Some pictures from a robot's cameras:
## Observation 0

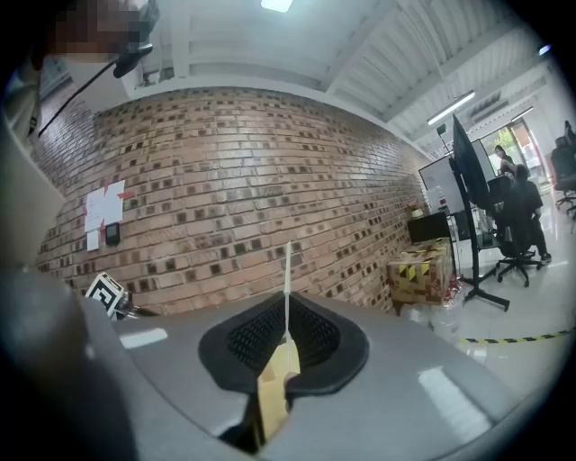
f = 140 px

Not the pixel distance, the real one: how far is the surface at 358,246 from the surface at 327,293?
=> 378 millimetres
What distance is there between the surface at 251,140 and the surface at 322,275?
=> 858 millimetres
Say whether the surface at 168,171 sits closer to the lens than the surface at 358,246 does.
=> yes
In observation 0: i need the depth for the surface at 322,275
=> 691 millimetres
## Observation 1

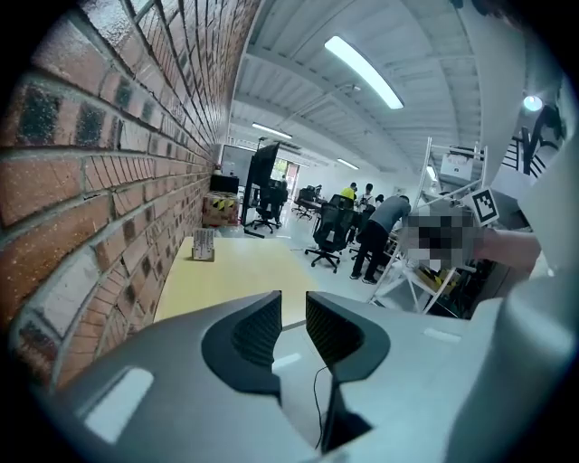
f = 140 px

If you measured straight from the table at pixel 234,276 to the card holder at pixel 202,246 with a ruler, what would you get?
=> 199 millimetres
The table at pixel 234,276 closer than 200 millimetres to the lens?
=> no
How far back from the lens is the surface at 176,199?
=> 487 millimetres
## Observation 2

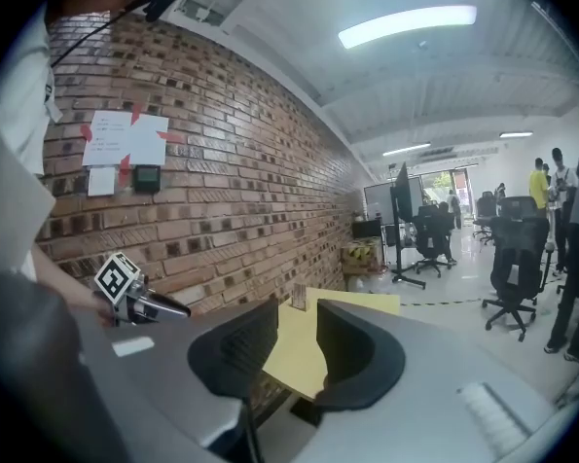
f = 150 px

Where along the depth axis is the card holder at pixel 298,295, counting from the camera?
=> 756 millimetres
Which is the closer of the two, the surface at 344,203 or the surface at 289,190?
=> the surface at 289,190
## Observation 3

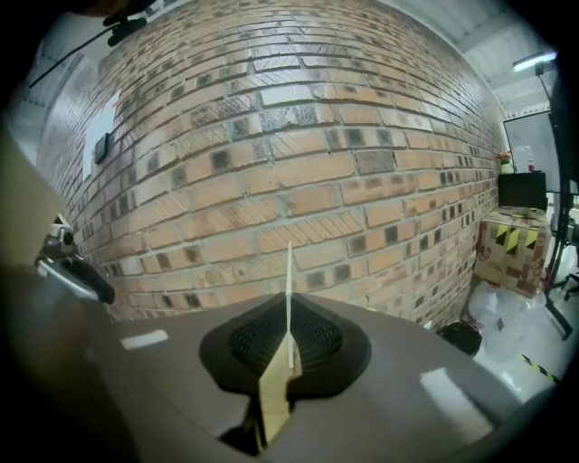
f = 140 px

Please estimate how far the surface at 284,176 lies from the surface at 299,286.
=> 246 millimetres
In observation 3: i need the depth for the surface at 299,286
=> 303 millimetres
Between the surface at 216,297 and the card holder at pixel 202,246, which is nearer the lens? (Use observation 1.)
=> the surface at 216,297
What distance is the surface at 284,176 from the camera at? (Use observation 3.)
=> 265 millimetres
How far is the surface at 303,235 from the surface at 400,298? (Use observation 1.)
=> 2367 millimetres
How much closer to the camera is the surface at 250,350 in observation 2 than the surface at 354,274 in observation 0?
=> 698 millimetres
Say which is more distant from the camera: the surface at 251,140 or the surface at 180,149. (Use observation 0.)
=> the surface at 251,140
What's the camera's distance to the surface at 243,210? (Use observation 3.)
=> 270 millimetres
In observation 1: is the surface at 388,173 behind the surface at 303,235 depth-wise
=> yes
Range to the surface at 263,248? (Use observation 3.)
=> 284 millimetres
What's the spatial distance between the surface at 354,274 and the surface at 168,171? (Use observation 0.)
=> 1168 millimetres
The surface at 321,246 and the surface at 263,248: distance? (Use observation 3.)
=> 125 millimetres
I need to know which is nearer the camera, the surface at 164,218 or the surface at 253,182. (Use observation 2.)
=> the surface at 164,218
